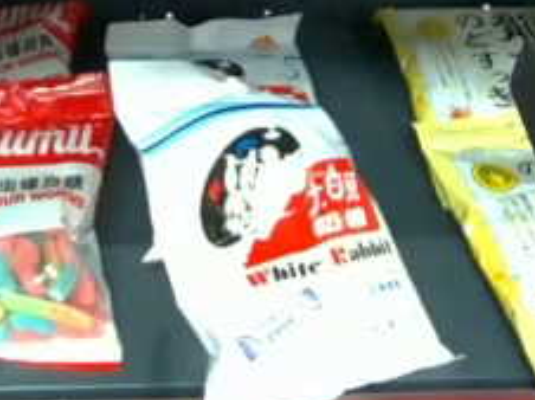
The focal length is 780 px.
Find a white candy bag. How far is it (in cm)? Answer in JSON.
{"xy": [299, 304], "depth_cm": 39.2}
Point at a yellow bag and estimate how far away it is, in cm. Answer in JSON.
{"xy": [484, 166], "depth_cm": 47.6}
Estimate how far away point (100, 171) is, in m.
0.468
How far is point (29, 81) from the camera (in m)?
0.497
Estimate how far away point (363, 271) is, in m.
0.403
